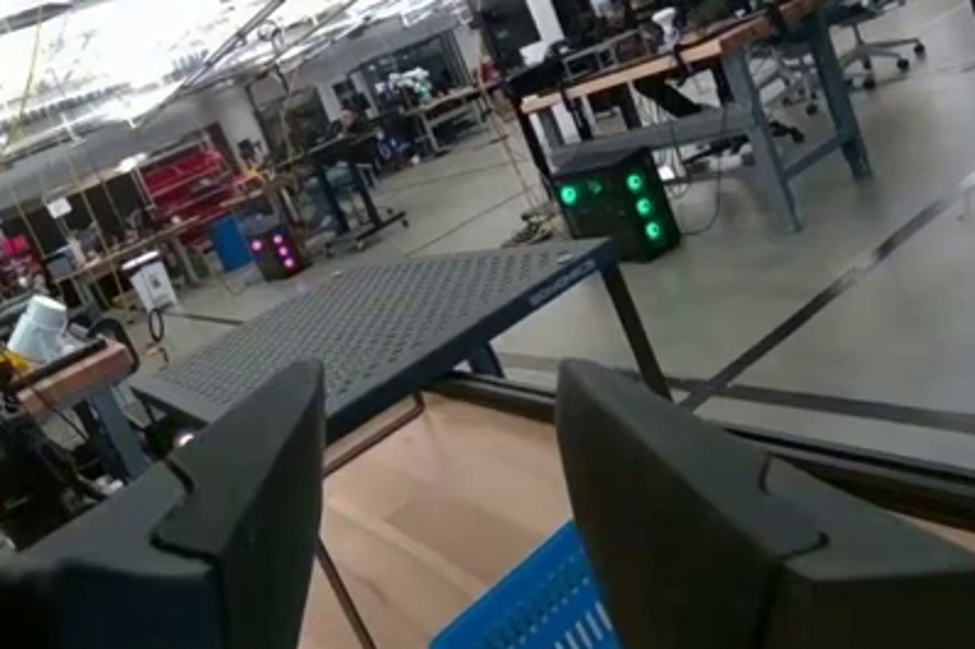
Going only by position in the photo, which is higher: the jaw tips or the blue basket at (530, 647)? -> the jaw tips
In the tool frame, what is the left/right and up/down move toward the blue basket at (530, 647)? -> right by 5.7 centimeters, down by 22.9 centimeters
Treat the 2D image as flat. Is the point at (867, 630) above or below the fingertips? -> below
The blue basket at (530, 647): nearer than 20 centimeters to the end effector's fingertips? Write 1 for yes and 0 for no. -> 0
